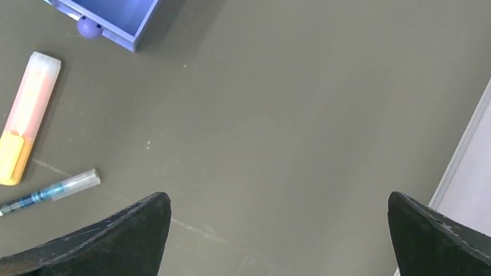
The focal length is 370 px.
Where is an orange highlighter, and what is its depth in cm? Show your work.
Location: (10, 158)
Edge pixels: (1, 184), (48, 55)
Size in the image = √((48 - 1)² + (184 - 55)²) = 137 px
Actual size ≈ 11.8 cm
Depth = focal length × actual size / size in the image = 370 × 11.8 / 137 = 31.9 cm
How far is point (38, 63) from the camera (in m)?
0.311
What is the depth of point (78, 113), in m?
0.337
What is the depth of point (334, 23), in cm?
41.0
